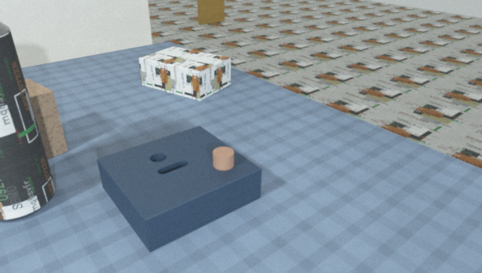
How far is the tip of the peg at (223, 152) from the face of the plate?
1.1 cm

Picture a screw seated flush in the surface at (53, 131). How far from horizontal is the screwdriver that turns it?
0 degrees

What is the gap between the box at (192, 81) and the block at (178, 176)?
11.9 cm

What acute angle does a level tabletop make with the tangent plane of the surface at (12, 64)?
90 degrees

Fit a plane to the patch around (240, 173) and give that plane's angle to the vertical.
89 degrees

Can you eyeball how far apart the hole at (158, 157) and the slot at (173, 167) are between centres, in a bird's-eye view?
1.9 cm

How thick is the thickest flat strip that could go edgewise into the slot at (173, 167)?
0.8 cm

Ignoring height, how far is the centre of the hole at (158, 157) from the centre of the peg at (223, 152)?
5.3 cm

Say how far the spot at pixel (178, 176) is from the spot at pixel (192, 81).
20.5 cm

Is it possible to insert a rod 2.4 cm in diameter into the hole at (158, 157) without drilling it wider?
no

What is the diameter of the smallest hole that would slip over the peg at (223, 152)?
1.6 cm

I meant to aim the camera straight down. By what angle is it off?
61 degrees

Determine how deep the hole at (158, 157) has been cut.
0.5 cm

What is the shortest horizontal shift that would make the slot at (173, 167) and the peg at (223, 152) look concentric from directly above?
3.8 cm

